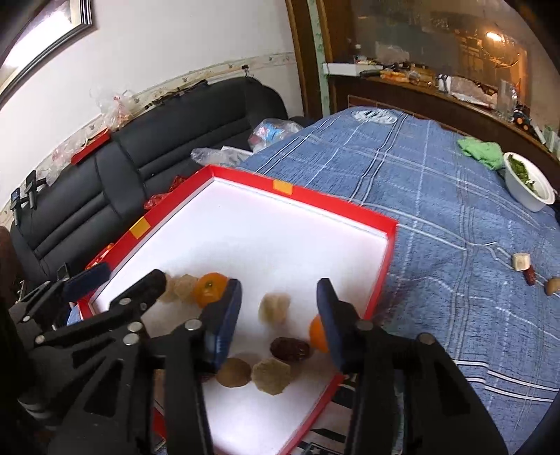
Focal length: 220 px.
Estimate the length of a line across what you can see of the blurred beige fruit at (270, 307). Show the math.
Actual size ≈ 2.2 cm
Opposite edges: (259, 305), (287, 312)
Size in the image = √((287 − 259)² + (312 − 305)²) = 29 px
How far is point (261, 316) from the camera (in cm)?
15.4
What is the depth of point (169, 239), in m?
0.220
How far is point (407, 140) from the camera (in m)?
0.341
